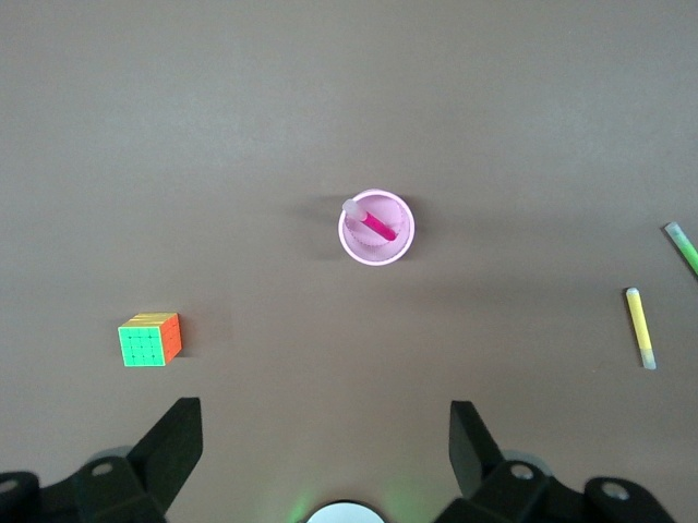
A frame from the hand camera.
**Question:** depth from camera for the spot at (240, 436)
A: 677 mm B: 363 mm C: 1260 mm D: 195 mm
**Answer:** A

**Question:** How far is the pink cup at pixel (346, 241) from where the picture was taken?
A: 801 mm B: 515 mm C: 1245 mm
**Answer:** B

**Question:** Tell me the distance from the viewpoint to the spot at (442, 397).
A: 1429 mm B: 298 mm C: 652 mm
**Answer:** C

**Question:** Please report the distance between the lens and the spot at (510, 299).
A: 1029 mm B: 616 mm
**Answer:** B

**Question:** Is it the spot at (140, 355) or the spot at (241, 487) that's farther from the camera?
A: the spot at (241, 487) B: the spot at (140, 355)
**Answer:** A

